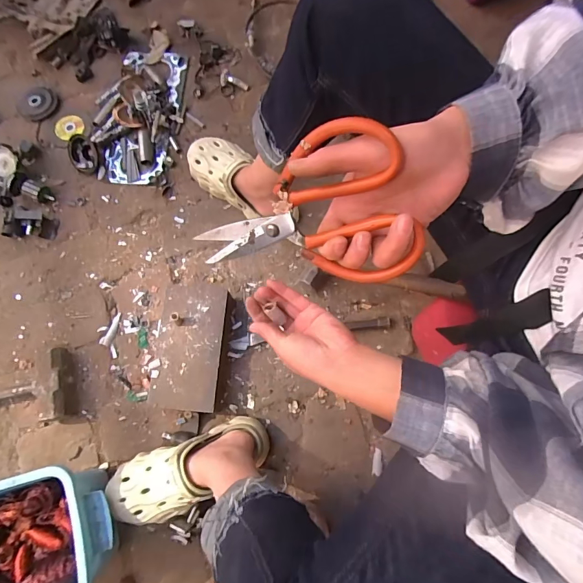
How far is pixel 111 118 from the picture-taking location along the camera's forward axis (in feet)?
2.747

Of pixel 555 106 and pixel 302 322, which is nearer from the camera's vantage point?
pixel 555 106

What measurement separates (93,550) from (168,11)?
1.039m

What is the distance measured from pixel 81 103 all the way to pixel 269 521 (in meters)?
0.898

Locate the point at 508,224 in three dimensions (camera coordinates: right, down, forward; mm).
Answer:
(198, -61, 364)

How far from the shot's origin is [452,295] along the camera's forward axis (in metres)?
0.559

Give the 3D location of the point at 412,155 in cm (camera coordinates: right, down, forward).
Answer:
(8.4, -9.4, 27.7)

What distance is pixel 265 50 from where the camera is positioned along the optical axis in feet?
2.828

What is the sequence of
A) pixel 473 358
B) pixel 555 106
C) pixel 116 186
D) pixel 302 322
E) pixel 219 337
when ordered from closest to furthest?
pixel 555 106, pixel 473 358, pixel 302 322, pixel 219 337, pixel 116 186

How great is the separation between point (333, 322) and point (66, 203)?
0.674m

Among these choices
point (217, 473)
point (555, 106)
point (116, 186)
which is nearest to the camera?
point (555, 106)

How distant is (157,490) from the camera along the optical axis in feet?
2.026

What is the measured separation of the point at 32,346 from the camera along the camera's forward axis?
757 millimetres

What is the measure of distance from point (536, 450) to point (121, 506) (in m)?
0.585

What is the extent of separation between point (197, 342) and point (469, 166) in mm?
543

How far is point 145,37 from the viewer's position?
88.3 centimetres

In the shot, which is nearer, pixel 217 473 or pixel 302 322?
pixel 302 322

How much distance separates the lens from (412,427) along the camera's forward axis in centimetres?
33.3

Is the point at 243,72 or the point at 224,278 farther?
the point at 243,72

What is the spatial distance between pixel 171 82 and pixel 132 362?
60.2 centimetres

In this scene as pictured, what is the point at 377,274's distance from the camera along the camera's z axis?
1.058ft

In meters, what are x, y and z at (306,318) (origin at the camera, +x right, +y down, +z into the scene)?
(0.016, 0.030, 0.447)

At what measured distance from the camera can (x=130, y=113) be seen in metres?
0.837
